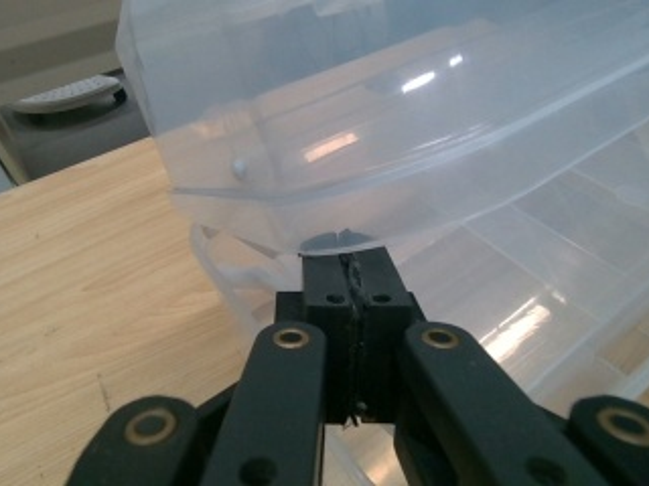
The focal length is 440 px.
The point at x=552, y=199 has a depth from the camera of 38.4 centimeters.
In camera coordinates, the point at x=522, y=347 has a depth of 28.8 centimeters.
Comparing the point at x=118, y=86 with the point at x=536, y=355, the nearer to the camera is the point at x=536, y=355.
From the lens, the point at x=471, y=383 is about 6.4 centimeters away.
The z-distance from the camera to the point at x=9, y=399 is 26.5 centimeters.
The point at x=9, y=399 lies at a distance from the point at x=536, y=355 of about 33.5 centimeters.
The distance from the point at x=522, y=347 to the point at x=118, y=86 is 193.1 centimeters.
